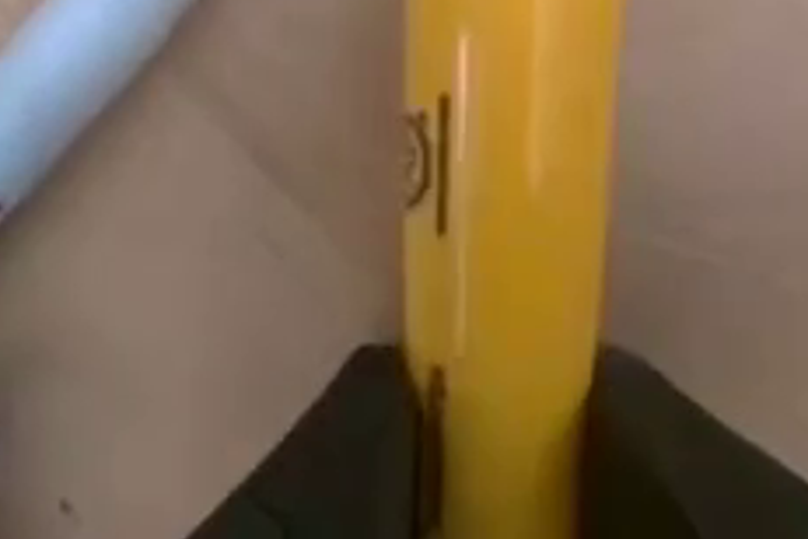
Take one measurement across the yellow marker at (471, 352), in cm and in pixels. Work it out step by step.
Physical span ≈ 1.5 cm
Opposite edges: (405, 352), (591, 354)
Span in the image = √((591 − 405)² + (354 − 352)²) = 186 px
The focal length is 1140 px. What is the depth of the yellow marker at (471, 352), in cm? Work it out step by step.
Depth = focal length × physical span ÷ span in the image = 1140 × 1.5 ÷ 186 = 9.2 cm
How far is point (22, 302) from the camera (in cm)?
11.6
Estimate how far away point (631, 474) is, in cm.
8.5
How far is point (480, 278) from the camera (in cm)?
9.1
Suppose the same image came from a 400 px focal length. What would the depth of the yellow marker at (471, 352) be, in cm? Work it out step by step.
Depth = focal length × physical span ÷ span in the image = 400 × 1.5 ÷ 186 = 3.2 cm
